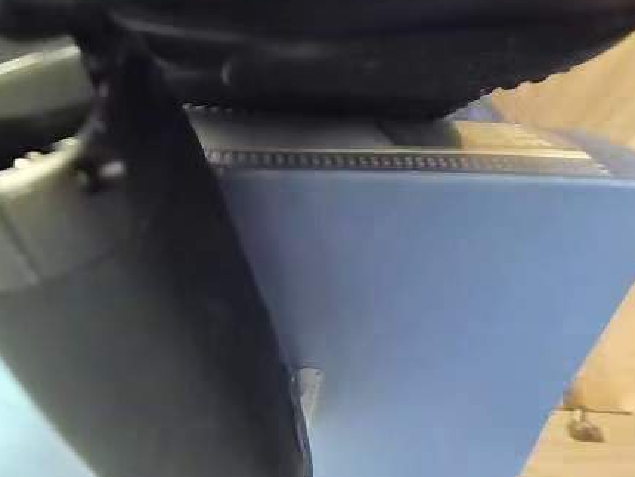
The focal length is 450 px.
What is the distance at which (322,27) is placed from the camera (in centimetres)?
5.0

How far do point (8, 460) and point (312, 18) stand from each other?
0.144 metres

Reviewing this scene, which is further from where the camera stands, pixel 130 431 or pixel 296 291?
pixel 296 291

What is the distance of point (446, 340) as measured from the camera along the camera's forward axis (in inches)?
4.34

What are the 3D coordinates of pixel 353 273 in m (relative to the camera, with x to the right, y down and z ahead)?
(0.008, 0.007, 0.096)

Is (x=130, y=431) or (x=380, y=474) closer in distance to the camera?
(x=130, y=431)

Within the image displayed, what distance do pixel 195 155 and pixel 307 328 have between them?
0.187 feet

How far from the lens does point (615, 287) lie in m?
0.108

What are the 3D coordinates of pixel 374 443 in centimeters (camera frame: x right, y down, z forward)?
(1.6, 5.9, 13.4)

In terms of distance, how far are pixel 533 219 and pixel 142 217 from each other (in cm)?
7.3

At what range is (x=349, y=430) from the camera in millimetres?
129

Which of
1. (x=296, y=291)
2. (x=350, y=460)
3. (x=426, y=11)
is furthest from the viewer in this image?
(x=350, y=460)

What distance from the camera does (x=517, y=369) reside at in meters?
0.118

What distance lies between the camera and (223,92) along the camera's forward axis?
0.247ft

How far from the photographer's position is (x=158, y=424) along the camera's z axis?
6.3cm

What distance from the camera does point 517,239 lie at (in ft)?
0.304

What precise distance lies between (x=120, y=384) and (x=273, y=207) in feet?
0.130

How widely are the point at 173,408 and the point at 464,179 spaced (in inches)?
2.41

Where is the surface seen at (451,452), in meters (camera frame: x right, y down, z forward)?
(0.040, 0.065, 0.142)

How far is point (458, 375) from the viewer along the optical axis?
11.8 centimetres

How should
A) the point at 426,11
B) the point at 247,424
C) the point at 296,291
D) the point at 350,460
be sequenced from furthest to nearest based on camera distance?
the point at 350,460 → the point at 296,291 → the point at 247,424 → the point at 426,11

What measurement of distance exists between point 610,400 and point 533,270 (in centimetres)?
73.0

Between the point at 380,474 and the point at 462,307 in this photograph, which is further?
the point at 380,474
